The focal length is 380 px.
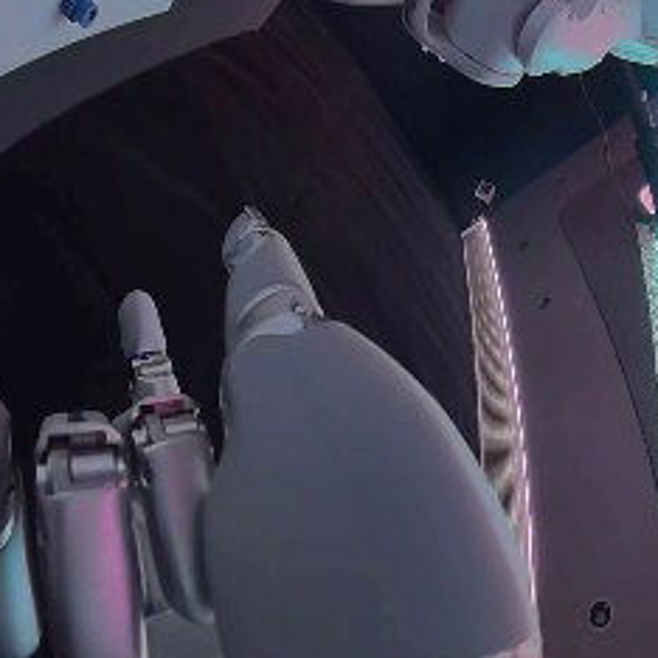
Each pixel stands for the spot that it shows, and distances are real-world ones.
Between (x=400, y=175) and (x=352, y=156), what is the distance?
61.6cm

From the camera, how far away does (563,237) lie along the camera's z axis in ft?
6.82

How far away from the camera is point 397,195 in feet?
6.46

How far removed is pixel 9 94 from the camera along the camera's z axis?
198mm

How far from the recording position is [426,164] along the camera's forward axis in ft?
9.24

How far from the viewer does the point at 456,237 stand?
2870mm

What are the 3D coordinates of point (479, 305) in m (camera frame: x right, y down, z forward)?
(0.934, -0.128, 2.302)

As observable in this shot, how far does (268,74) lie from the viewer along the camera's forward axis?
1313mm

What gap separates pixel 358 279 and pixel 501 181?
6.970 feet

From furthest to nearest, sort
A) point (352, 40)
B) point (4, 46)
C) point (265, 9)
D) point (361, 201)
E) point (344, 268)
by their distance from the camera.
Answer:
point (352, 40), point (361, 201), point (344, 268), point (265, 9), point (4, 46)

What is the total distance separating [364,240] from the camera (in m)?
1.39

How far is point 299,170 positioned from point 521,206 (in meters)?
2.07

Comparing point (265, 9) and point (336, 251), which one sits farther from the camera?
point (336, 251)

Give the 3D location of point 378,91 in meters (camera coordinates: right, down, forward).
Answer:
(0.398, -1.379, 2.617)

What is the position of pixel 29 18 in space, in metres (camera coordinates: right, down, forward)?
(-0.177, -0.167, 0.162)

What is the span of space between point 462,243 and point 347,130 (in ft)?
5.00

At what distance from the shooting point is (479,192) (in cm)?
283.3

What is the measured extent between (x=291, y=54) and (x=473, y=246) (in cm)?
175.9

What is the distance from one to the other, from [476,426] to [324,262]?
1072mm

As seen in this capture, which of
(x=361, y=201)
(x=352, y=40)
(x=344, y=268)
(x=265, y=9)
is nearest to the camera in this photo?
(x=265, y=9)

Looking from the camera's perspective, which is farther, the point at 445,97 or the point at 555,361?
the point at 445,97

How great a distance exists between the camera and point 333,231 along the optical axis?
120.8 cm

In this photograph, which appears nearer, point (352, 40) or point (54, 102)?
point (54, 102)
